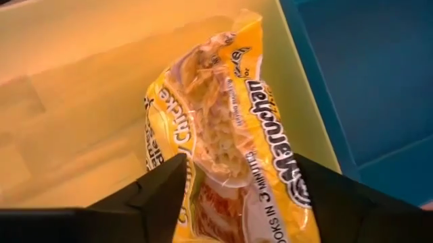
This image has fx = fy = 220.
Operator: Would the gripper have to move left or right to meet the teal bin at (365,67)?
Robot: right
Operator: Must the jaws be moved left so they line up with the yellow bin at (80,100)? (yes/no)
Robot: yes
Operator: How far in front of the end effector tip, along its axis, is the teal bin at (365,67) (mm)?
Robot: 119 millimeters
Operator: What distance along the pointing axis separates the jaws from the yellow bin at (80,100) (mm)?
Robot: 85 millimeters
